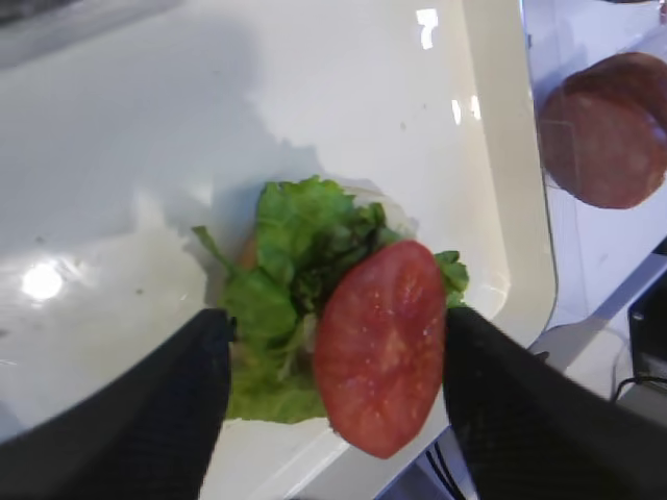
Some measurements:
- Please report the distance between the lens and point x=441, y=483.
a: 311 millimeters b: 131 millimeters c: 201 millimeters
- a
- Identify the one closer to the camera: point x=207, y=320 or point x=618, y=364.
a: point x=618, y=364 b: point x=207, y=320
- b
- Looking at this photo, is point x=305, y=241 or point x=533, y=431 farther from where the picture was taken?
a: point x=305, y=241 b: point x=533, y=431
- a
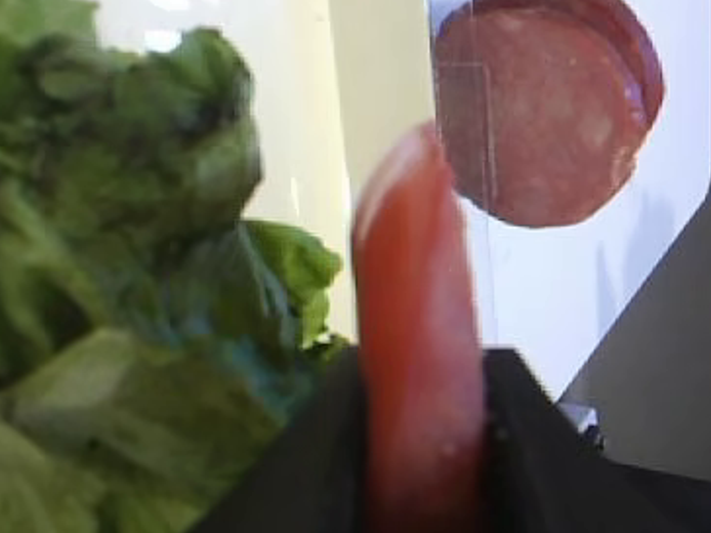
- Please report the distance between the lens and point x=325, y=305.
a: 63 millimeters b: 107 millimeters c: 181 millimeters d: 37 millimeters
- c
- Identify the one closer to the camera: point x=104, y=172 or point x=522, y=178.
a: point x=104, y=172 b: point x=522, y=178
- a
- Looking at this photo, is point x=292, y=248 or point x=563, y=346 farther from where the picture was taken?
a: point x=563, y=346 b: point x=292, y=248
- a
